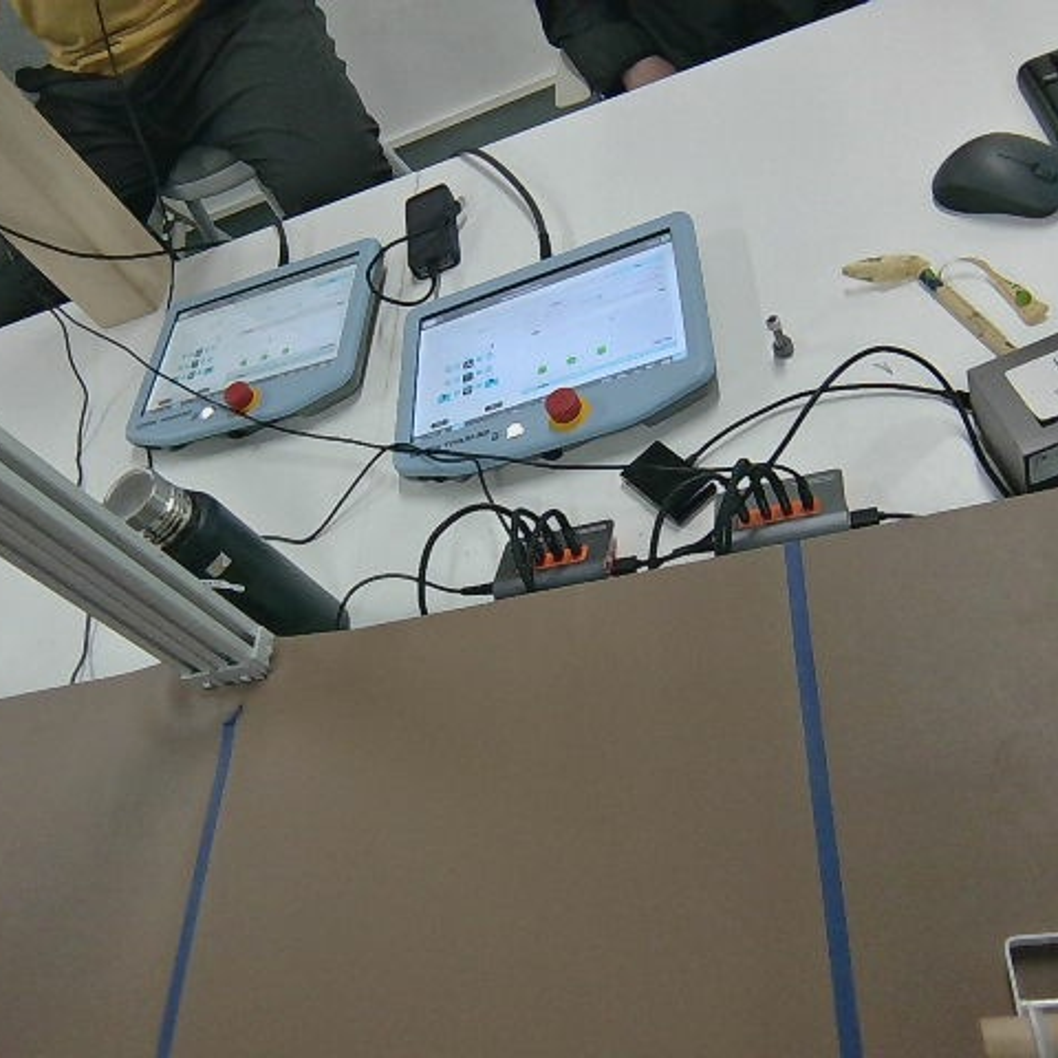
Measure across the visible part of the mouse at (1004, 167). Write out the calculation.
True size ≈ 6.5 cm
Opposite edges: (1001, 213), (1007, 134)
Apparent size = √((1007 - 1001)² + (213 - 134)²) = 79 px
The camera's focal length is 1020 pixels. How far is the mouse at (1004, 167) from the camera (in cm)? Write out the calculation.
Depth = focal length × true size / apparent size = 1020 × 6.5 / 79 = 83.9 cm
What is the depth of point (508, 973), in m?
0.542
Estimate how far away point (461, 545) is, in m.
0.862
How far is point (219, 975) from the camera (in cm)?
61.4
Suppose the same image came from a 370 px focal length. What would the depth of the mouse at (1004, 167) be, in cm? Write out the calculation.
Depth = focal length × true size / apparent size = 370 × 6.5 / 79 = 30.4 cm
